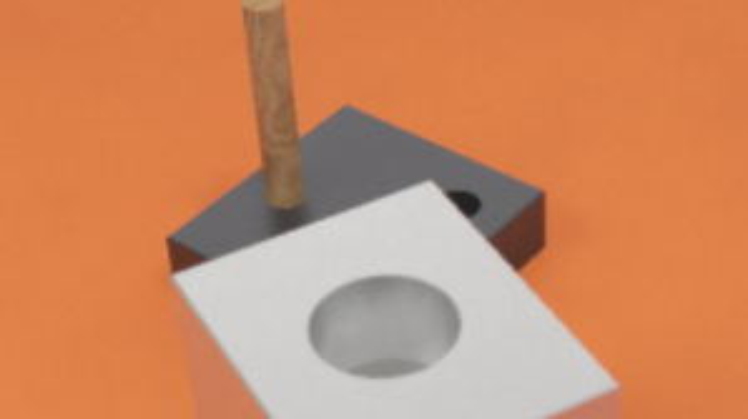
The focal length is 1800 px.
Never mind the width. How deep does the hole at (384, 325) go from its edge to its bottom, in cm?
2.2 centimetres
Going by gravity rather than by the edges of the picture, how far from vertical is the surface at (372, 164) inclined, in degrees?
90 degrees
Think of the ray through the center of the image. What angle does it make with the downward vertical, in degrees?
52 degrees
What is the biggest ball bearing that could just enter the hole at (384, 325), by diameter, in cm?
2.9 centimetres
